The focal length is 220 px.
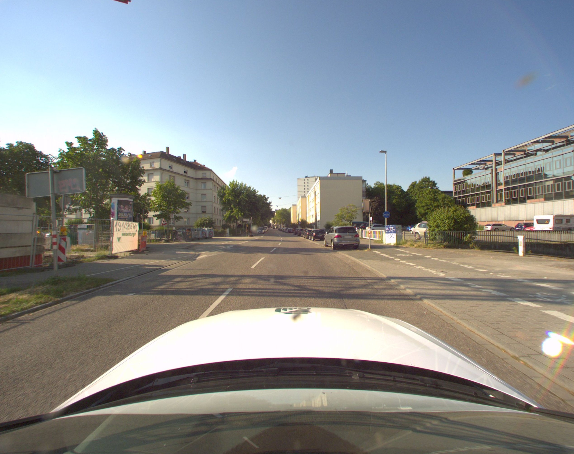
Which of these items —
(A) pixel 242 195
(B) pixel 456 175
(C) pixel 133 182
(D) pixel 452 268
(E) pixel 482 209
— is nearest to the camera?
(D) pixel 452 268

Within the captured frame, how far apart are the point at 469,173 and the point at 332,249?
61.9 m

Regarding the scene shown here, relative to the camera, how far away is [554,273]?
679cm

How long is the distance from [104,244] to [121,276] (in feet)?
45.9

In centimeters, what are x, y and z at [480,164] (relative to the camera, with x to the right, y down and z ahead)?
(4932, -1565, 5482)

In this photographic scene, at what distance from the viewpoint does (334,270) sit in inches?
314

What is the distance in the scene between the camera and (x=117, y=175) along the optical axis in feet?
56.5

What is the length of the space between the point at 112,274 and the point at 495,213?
65.5m

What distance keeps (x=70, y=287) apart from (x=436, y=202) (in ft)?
220

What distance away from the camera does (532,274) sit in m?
6.63

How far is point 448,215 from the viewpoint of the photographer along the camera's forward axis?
1519cm

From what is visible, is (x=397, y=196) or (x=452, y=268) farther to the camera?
(x=397, y=196)

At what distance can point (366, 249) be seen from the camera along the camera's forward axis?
15217 millimetres

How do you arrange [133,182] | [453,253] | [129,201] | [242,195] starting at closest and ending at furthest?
[453,253] → [129,201] → [133,182] → [242,195]

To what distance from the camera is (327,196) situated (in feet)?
205

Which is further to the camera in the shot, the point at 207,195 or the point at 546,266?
the point at 207,195

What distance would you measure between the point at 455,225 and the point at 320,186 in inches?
1927

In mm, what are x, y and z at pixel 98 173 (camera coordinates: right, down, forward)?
(-14360, -4057, 16864)

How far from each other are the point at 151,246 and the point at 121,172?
7471 mm

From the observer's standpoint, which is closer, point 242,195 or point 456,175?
point 242,195

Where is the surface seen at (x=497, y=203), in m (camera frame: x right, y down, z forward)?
(45.98, -5.06, 47.11)

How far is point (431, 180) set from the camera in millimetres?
62608

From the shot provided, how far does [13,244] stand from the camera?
898 centimetres
